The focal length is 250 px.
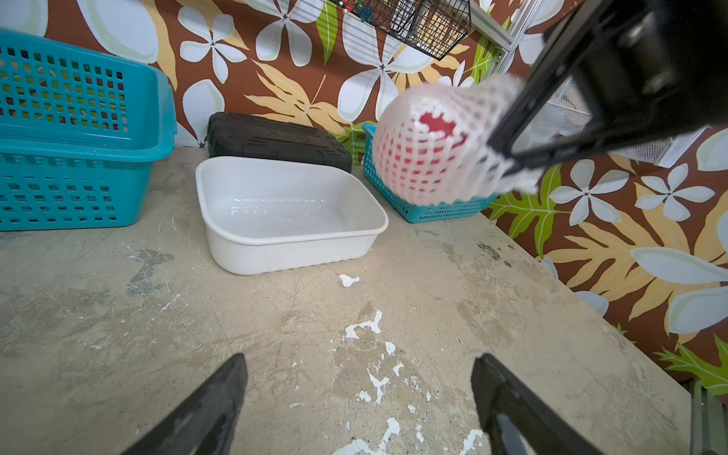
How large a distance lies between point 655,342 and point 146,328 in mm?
872

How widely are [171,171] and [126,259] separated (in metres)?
0.169

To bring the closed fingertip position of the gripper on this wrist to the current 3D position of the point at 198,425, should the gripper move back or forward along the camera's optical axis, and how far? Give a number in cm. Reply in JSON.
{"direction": "back", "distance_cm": 2.9}

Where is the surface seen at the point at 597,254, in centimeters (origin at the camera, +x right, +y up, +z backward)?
(55.5, -6.7, -60.1)

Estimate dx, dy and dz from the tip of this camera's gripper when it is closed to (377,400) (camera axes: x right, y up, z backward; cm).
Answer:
(1.5, -11.0, -15.3)

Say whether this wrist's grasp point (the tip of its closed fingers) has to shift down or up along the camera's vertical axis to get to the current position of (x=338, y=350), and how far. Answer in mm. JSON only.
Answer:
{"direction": "down", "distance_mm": 75}

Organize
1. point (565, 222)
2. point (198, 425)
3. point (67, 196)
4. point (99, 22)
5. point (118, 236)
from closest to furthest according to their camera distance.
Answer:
point (198, 425) < point (67, 196) < point (118, 236) < point (99, 22) < point (565, 222)

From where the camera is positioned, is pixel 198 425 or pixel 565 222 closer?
pixel 198 425

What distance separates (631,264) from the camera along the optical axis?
0.555 metres

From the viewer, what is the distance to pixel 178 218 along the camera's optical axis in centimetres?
32.2

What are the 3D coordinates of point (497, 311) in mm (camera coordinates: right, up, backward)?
(226, -136, -426)

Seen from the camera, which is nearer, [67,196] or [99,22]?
[67,196]

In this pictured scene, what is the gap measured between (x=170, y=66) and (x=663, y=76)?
0.550m

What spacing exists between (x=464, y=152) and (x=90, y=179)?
309mm

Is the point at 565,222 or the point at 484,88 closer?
the point at 484,88

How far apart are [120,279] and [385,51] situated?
59.2 centimetres

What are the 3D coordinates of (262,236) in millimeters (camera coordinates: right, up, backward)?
(-137, -15, -349)

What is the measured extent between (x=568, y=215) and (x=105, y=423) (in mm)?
849

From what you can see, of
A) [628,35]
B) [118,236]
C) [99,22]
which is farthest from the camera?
[99,22]

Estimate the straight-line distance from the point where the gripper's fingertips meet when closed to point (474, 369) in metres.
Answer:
0.042

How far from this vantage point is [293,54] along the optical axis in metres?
0.480

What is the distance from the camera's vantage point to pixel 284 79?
1.637 feet

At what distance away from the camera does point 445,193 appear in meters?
0.133

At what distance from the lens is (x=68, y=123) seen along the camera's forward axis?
0.351m

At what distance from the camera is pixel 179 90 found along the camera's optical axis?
1.400 ft

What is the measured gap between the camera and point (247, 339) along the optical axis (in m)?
0.246

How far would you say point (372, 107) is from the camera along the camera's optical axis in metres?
0.636
